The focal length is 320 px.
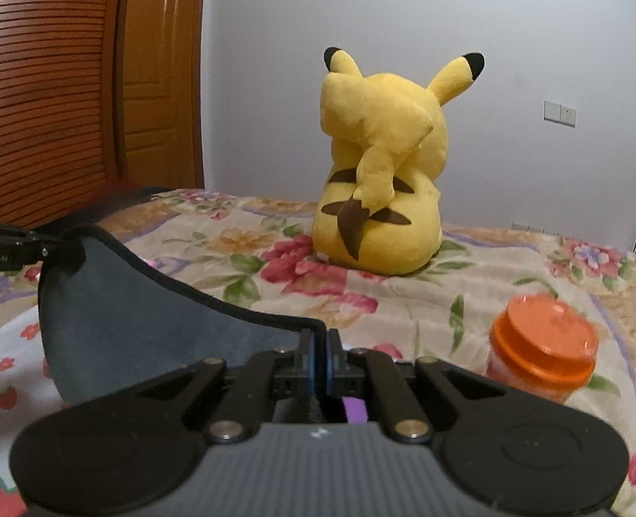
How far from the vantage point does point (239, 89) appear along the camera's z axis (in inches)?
64.55

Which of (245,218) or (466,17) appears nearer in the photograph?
(245,218)

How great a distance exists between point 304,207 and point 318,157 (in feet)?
2.780

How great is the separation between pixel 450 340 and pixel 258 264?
0.356 meters

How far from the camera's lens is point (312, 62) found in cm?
142.4

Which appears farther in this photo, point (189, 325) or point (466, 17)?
point (466, 17)

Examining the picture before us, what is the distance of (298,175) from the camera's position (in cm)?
172.3

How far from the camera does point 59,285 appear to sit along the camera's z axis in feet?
0.610

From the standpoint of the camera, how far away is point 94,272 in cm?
19.0

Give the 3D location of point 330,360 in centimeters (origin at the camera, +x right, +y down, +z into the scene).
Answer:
(0.4, 3.4, 10.2)

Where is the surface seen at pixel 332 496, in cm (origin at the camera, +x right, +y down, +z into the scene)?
(0.2, 3.6, 3.8)

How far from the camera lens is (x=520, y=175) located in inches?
48.91

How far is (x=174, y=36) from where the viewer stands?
4.513 ft

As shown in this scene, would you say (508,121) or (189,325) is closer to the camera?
(189,325)

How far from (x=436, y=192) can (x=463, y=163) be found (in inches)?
37.06

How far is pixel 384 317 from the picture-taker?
43.8 centimetres

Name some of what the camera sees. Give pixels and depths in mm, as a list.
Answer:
- orange-lidded cup (541, 350): 143 mm
- wooden door (157, 93): 1425 mm
- towel (139, 315): 180 mm

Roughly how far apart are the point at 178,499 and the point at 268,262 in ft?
1.781
